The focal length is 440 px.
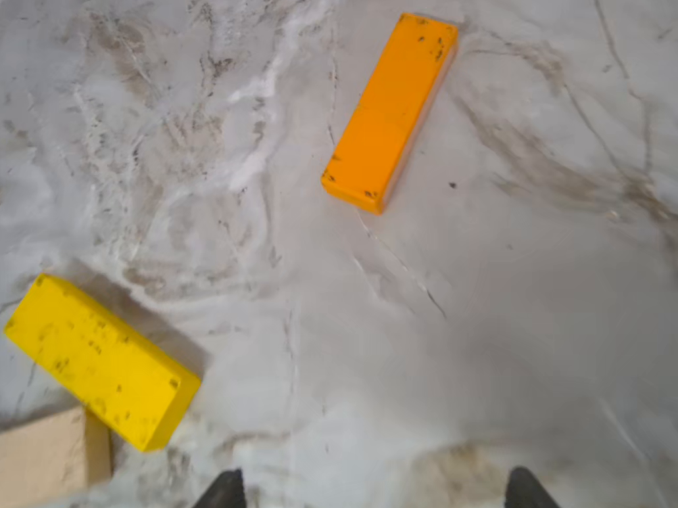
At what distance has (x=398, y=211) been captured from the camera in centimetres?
19.1

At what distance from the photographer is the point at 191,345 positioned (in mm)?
201

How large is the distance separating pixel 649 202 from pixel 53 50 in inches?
12.68

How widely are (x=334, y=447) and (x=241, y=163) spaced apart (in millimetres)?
128

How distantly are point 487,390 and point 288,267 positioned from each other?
0.313 feet

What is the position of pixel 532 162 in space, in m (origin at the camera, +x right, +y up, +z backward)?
(0.084, 0.037, -0.182)

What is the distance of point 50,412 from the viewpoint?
0.693 feet

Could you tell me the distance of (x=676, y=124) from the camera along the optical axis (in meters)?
0.17

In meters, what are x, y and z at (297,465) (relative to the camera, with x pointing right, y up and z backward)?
(-0.015, -0.077, -0.176)

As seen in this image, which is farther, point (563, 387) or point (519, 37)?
point (519, 37)

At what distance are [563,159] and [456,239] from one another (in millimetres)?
56

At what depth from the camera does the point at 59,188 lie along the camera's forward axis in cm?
24.3

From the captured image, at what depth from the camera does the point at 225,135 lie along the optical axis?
225 millimetres

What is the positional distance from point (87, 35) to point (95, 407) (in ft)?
0.65

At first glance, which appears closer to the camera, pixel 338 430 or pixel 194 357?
pixel 338 430

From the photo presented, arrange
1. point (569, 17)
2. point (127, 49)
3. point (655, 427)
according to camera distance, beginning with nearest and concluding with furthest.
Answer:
point (655, 427), point (569, 17), point (127, 49)

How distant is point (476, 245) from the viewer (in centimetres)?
17.9

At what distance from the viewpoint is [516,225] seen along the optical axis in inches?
6.97

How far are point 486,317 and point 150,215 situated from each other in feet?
0.54

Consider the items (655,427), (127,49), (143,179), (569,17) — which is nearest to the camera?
(655,427)

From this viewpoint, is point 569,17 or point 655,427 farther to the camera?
point 569,17

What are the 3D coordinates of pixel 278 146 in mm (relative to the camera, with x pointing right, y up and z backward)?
(-28, 49, -215)

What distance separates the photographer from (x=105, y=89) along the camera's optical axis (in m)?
0.25
